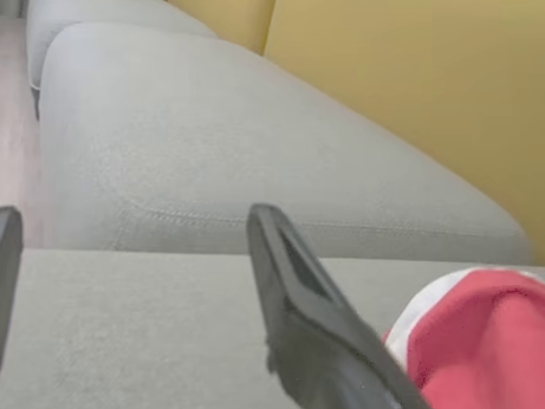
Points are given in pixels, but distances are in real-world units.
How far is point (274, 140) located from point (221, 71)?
1.323 ft

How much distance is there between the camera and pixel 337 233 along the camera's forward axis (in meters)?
0.67

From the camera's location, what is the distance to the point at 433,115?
41.20 inches

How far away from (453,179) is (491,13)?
282 millimetres

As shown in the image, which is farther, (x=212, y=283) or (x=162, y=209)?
(x=162, y=209)

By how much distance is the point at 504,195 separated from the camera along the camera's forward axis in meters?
0.91

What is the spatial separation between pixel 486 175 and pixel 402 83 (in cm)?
27.2

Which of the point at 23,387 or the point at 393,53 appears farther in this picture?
the point at 393,53

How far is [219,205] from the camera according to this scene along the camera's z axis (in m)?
0.62

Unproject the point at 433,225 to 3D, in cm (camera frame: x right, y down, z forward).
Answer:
(17.8, 2.3, 72.7)

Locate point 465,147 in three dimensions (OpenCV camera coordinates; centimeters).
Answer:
(28.7, -9.0, 97.9)

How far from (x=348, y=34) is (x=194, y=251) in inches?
33.78

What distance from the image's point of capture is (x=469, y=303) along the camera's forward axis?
259 millimetres

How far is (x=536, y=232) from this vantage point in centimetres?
85.9

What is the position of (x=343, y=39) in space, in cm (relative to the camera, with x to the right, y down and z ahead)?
(14.9, -36.2, 132.1)

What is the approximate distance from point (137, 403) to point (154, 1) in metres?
2.10

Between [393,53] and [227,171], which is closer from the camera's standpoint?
[227,171]

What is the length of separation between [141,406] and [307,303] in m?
0.21

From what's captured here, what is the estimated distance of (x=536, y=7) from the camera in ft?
2.94

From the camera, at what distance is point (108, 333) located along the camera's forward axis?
1.035ft

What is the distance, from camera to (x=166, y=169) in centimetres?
64.5

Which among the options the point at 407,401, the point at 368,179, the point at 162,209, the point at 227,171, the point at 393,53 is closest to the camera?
the point at 407,401

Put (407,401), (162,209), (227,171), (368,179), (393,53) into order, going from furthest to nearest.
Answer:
(393,53) > (368,179) > (227,171) > (162,209) > (407,401)
